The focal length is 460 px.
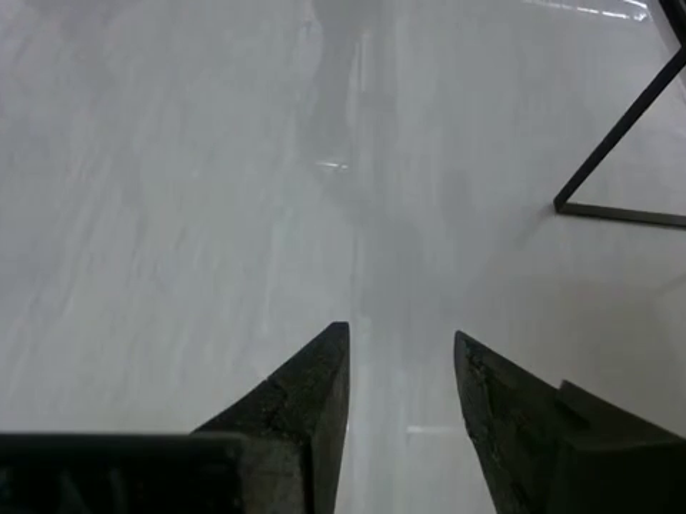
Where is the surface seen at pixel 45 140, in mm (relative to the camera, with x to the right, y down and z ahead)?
(-192, -75, 303)

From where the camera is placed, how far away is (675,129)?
1.384 ft

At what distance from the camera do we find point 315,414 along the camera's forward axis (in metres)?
0.066

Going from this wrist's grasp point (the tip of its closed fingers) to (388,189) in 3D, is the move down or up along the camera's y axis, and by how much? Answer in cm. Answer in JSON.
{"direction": "up", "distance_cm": 6.7}

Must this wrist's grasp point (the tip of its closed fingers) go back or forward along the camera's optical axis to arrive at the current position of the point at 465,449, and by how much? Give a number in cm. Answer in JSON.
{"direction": "forward", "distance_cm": 14.0}

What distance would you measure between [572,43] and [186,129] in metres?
0.389

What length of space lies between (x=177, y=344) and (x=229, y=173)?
0.121 metres

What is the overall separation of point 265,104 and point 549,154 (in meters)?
0.230

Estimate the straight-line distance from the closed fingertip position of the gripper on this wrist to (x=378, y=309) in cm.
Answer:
17.4

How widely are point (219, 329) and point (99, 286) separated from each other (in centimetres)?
7.1

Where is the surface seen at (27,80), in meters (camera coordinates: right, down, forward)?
(-0.218, -0.122, 0.324)

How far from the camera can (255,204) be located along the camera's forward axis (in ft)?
0.999

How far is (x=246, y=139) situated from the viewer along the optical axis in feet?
1.085

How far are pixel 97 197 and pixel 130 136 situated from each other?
0.053m

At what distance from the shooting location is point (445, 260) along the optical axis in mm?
307

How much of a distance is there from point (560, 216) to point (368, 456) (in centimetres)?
22.7

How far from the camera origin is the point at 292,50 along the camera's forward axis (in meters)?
0.386

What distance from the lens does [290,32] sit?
1.305 ft

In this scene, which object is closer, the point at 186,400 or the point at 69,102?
the point at 186,400

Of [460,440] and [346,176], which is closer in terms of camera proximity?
[460,440]

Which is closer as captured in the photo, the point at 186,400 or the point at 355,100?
the point at 186,400

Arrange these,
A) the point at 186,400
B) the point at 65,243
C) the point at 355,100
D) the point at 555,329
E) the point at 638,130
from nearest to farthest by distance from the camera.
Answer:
the point at 186,400
the point at 65,243
the point at 555,329
the point at 355,100
the point at 638,130

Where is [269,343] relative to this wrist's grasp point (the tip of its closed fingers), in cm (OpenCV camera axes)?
(-5.4, 2.9, 15.1)

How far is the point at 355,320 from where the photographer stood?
276 millimetres

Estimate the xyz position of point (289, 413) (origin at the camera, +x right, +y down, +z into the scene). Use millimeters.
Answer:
(-7, 22, 65)

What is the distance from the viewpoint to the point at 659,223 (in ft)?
1.169

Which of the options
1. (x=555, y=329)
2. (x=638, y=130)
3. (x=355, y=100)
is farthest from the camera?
(x=638, y=130)
